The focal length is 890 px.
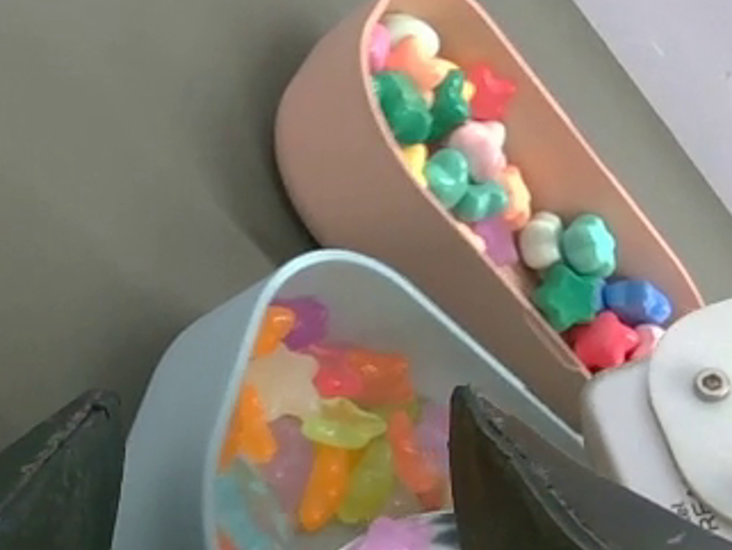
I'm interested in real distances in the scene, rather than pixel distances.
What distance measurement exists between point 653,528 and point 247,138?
18.9 centimetres

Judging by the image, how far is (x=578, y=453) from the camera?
0.236m

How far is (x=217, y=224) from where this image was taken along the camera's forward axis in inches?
9.23

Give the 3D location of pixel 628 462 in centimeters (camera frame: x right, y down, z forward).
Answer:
(4.5, 3.2, 15.7)

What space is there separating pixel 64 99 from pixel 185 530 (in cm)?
11.6

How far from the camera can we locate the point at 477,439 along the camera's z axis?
128 mm

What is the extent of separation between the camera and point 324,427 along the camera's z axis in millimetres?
208

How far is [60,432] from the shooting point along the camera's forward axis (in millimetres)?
116

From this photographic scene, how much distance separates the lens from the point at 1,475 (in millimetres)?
99

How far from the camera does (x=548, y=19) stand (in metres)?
0.472

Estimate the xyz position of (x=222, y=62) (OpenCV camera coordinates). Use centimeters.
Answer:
(-4.3, -6.3, 26.2)

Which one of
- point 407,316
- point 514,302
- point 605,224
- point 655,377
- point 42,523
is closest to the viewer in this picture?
point 42,523

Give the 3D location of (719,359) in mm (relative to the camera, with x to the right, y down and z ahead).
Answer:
(61, 15, 159)

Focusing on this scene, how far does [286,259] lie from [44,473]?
15.2 cm

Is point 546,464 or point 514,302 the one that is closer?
point 546,464

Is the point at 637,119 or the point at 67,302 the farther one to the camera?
the point at 637,119

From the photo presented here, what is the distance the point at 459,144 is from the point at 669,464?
160mm

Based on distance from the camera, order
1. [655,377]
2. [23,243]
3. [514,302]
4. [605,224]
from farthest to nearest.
[605,224] > [514,302] > [23,243] > [655,377]

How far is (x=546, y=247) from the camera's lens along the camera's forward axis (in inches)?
12.99

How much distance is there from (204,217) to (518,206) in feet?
0.438

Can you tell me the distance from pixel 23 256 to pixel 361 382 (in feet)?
0.279

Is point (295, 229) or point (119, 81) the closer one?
point (119, 81)

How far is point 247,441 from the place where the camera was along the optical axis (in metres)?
0.185
